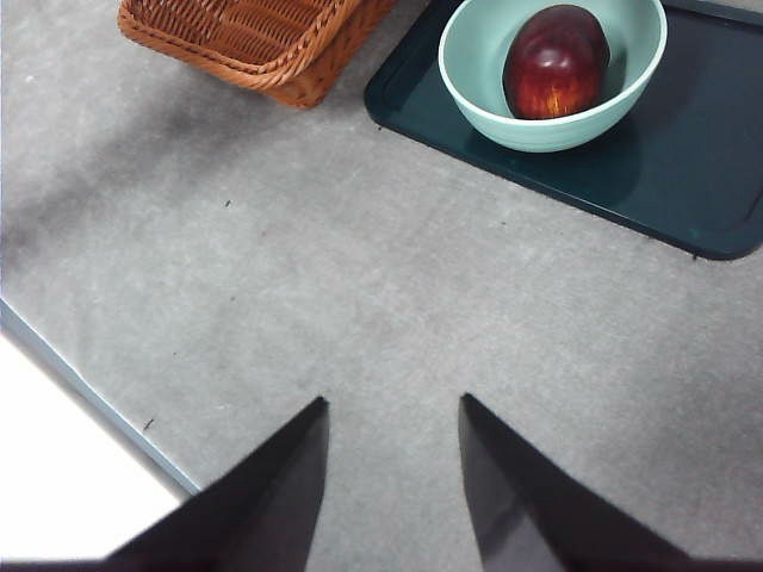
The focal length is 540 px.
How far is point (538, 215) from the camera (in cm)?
32.1
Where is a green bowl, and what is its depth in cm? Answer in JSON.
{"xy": [481, 30], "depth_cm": 33.7}
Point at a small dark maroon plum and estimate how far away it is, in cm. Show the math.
Location: (557, 60)
Edges: (506, 61), (608, 61)
Size in pixels = 608 - 506 = 102 px
Physical size: about 5.5 cm
Depth = focal length * physical size / size in pixels = 540 * 5.5 / 102 = 29.1 cm
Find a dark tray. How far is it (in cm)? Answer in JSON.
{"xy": [674, 173], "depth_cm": 30.4}
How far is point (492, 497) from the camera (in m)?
0.09
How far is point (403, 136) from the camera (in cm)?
37.1
